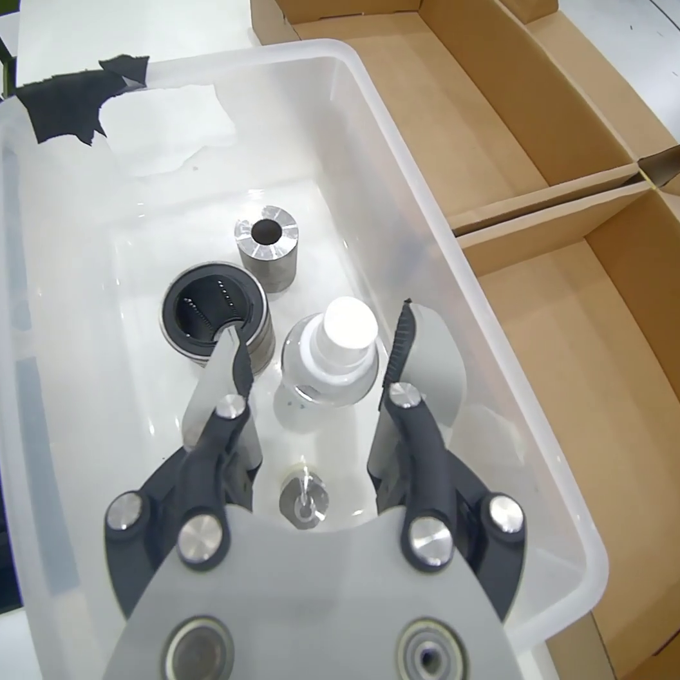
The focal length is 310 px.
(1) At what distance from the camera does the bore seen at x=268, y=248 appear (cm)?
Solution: 18.0 centimeters or so.
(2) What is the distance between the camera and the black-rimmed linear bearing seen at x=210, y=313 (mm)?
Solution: 186 millimeters.
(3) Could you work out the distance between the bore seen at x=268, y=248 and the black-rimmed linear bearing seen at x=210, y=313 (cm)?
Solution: Estimated: 5.2 centimeters.
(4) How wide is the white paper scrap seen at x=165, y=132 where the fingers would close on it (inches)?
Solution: Something like 1.9 inches.
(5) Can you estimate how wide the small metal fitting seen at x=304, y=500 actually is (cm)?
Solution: Close to 3.3 centimeters.
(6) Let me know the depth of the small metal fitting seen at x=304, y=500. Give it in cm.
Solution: I'd estimate 18.6 centimeters.
